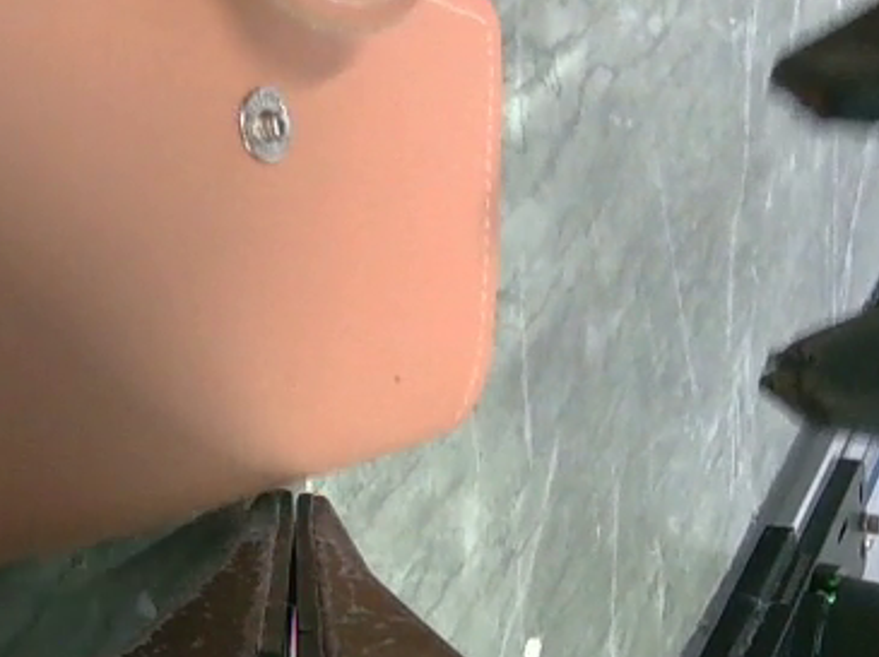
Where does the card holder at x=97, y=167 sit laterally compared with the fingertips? Left: 23 millimeters
